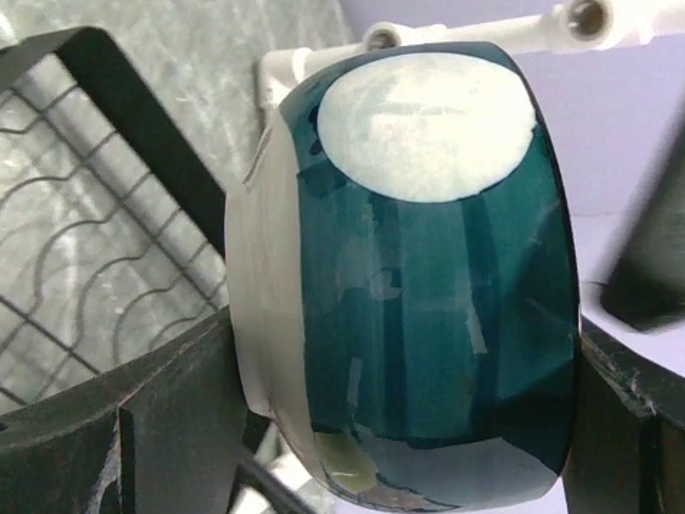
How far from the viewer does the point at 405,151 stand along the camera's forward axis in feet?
0.366

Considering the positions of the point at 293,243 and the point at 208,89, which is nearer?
the point at 293,243

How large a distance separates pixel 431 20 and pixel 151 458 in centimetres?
65.2

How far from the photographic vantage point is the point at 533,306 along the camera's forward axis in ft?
0.348

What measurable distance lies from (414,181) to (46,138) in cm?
35.5

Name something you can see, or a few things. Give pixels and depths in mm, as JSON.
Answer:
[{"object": "teal bowl", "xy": [425, 190], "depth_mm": 108}]

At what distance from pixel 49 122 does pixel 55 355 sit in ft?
0.470

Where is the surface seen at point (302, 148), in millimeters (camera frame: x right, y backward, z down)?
(-7, -120, -21)

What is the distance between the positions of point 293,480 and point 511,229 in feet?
1.723

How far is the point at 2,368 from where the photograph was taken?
1.268 ft

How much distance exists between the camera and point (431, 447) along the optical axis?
11.4cm

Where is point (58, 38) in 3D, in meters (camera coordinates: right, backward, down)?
(-0.144, -0.338, -0.113)

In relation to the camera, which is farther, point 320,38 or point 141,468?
point 320,38

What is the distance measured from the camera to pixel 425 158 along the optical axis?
0.362ft

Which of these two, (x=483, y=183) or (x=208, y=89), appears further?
(x=208, y=89)

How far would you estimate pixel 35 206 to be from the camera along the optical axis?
0.398 meters

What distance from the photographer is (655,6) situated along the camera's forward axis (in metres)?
0.386

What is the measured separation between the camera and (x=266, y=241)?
0.399ft
